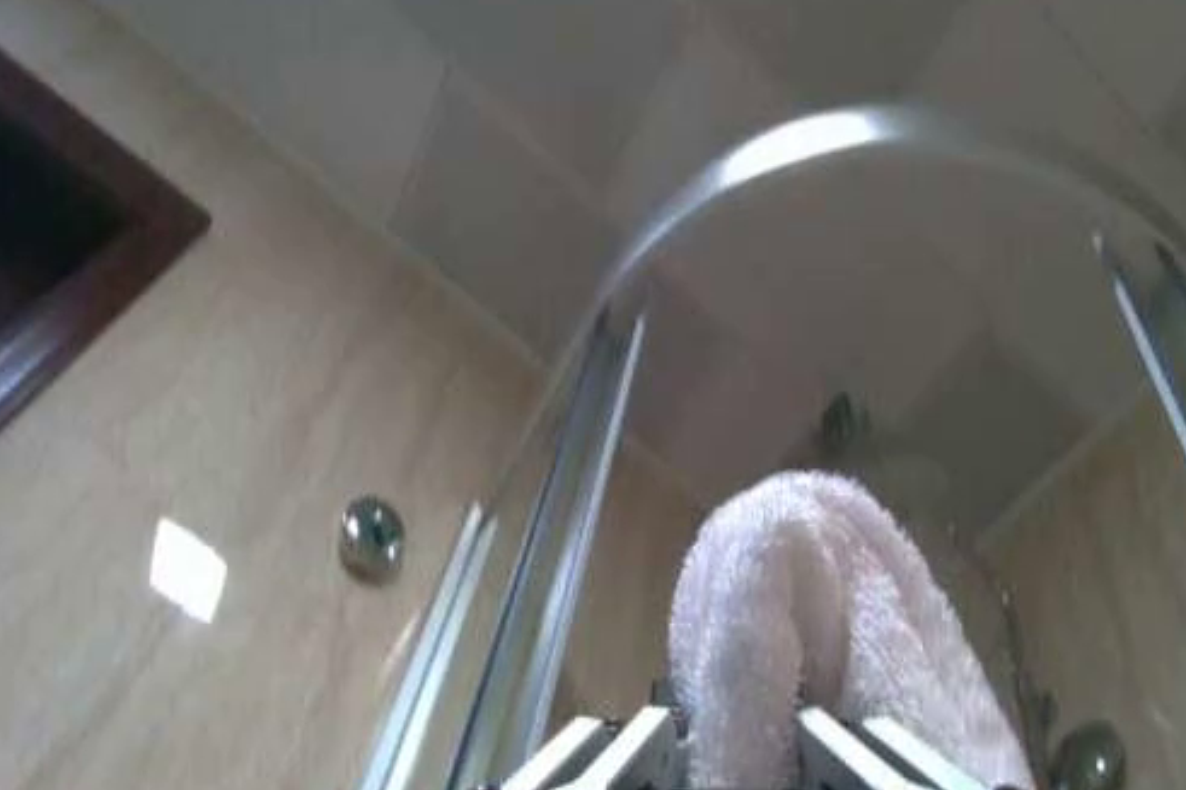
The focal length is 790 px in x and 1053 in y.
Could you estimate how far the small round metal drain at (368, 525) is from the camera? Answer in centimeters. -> Along the camera's viewing axis, the small round metal drain at (368, 525) is 114.2 centimeters out.
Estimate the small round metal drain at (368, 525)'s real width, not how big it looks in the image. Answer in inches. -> The width across the small round metal drain at (368, 525) works out to 3.5 inches.
